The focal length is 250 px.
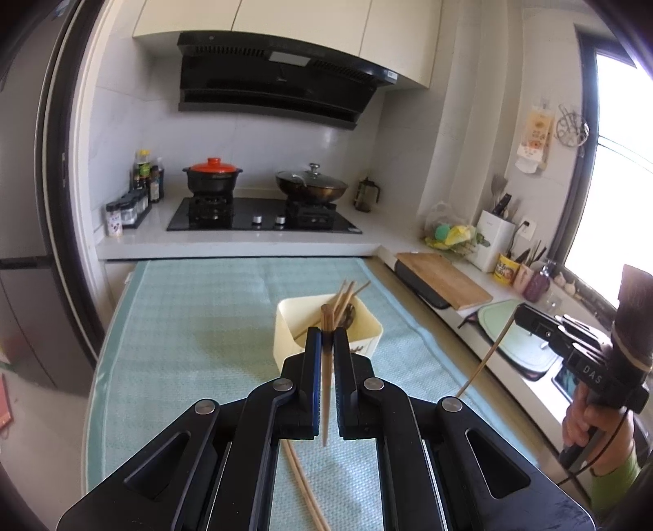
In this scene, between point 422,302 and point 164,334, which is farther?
point 422,302

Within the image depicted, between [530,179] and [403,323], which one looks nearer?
[403,323]

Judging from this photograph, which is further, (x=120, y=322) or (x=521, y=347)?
(x=521, y=347)

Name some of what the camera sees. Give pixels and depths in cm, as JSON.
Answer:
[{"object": "light teal cloth", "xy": [196, 327], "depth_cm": 49.3}, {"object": "cream utensil holder", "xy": [286, 343], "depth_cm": 39.3}]

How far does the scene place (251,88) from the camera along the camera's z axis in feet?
2.787

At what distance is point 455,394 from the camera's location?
453 millimetres

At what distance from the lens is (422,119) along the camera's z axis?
96.4 cm

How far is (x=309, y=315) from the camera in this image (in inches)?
19.00

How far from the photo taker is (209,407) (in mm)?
64

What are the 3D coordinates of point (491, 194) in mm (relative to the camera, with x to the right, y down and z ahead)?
(776, -354, 946)

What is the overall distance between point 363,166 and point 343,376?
4.807 ft

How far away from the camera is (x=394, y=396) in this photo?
7.0 cm

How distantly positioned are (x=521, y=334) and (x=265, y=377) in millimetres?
690

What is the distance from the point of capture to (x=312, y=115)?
1056mm

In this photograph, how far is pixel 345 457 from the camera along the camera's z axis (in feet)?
1.035

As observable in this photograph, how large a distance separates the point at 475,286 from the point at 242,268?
2.515ft

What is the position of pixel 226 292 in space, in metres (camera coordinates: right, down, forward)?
(-0.256, 0.057, 0.623)

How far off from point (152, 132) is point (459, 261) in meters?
1.552
